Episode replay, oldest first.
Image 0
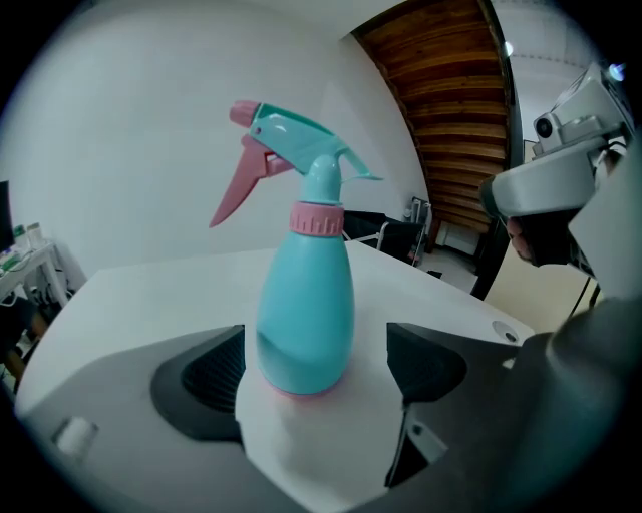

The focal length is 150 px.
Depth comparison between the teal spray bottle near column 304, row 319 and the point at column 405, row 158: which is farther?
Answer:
the point at column 405, row 158
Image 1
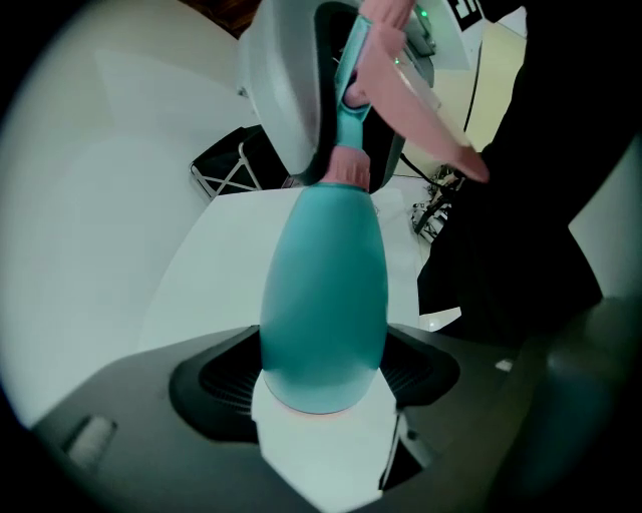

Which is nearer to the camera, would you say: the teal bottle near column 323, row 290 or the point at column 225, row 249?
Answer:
the teal bottle near column 323, row 290
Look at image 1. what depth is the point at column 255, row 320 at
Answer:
around 222 mm
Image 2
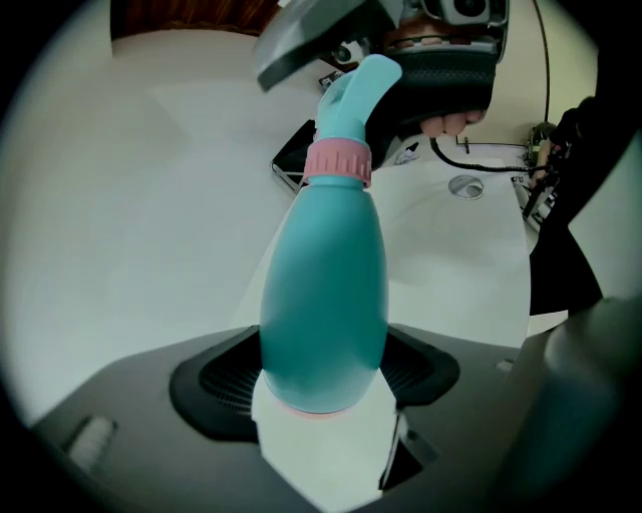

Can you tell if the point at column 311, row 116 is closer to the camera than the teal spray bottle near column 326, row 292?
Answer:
no
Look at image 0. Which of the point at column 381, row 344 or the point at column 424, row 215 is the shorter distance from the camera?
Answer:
the point at column 381, row 344
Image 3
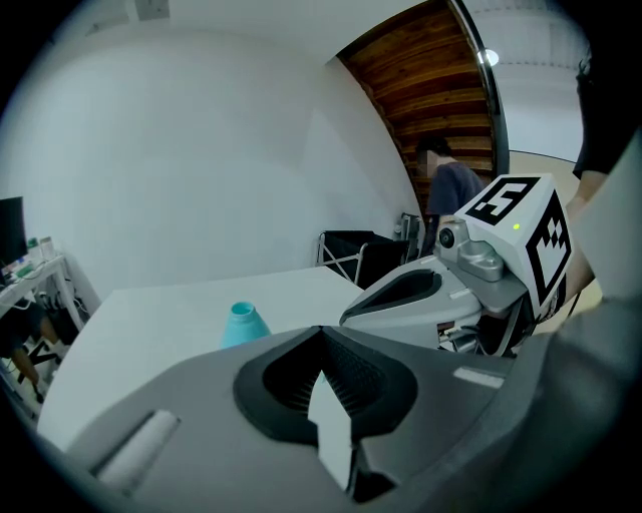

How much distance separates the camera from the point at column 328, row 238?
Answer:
around 1303 mm
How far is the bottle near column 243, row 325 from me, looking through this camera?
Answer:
around 133 mm
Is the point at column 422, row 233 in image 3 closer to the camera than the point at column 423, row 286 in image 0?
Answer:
no
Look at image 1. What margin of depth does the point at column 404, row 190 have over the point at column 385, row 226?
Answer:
around 1076 mm
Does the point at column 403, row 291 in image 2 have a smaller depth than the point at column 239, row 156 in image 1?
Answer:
yes
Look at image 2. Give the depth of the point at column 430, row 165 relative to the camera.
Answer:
around 258 mm
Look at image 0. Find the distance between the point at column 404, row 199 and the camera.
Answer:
around 1911 mm
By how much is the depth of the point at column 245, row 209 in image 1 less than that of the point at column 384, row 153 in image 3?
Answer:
1215 mm
